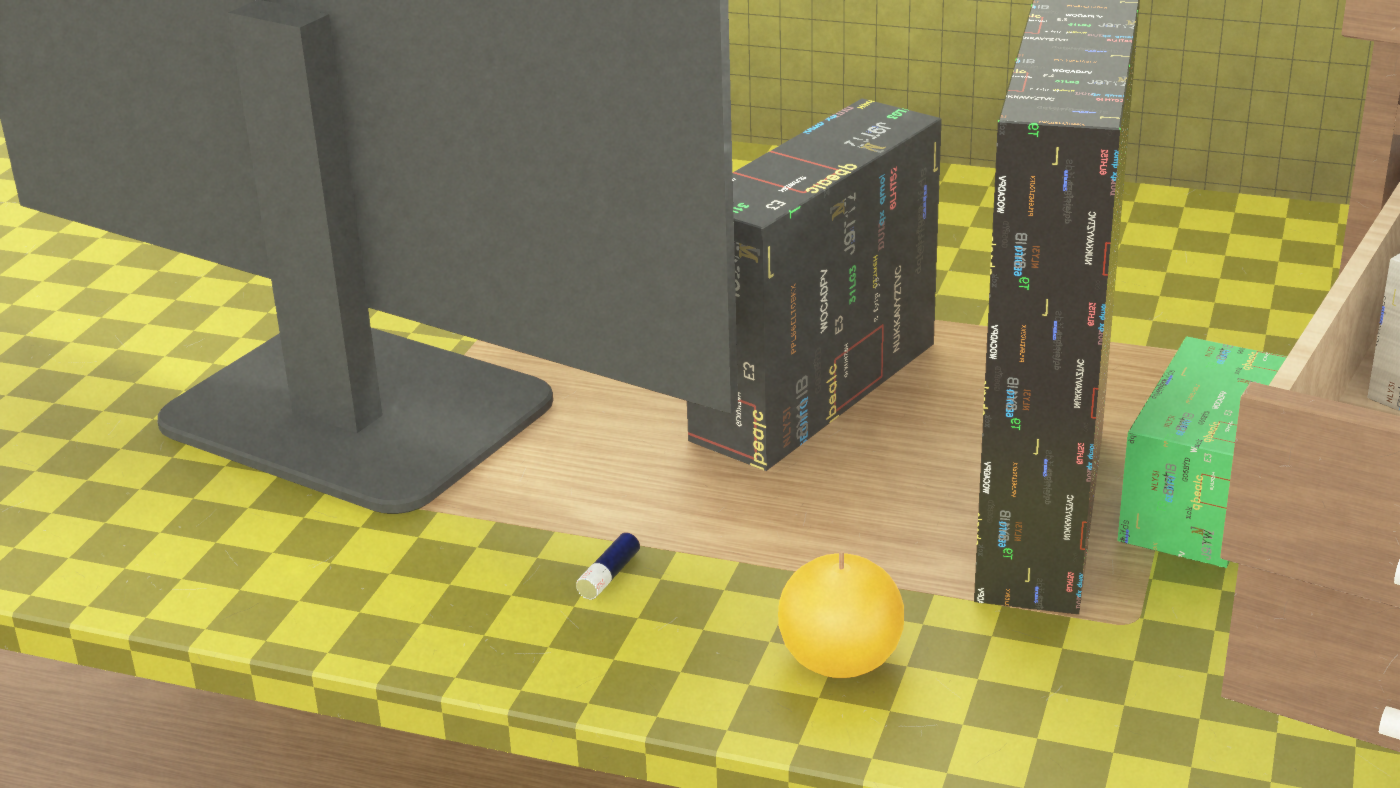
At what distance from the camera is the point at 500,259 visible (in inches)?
44.98

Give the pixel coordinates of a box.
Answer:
(1052, 299)

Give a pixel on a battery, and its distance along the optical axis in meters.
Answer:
(607, 566), 1.106 meters

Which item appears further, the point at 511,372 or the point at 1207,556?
the point at 511,372

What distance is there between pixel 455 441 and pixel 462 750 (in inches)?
33.50

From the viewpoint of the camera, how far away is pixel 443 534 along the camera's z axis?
1.161m

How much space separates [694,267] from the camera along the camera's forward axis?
3.496 ft

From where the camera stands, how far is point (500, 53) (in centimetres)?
107.0

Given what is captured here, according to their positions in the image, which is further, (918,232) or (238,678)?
(918,232)

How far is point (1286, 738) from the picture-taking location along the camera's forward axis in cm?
98.3

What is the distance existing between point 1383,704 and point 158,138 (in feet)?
2.723

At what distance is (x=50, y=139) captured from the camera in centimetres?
131.9

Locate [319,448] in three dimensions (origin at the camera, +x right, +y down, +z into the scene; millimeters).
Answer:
(-239, 34, 1229)

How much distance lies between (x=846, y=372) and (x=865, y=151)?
0.143m

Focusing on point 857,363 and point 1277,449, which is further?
point 857,363

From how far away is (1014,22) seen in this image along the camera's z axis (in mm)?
1591

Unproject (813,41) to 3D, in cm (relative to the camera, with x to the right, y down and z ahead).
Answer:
(9.6, -29.8, 165.6)

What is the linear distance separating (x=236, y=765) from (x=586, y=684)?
1.072m

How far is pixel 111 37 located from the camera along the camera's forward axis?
1.238m
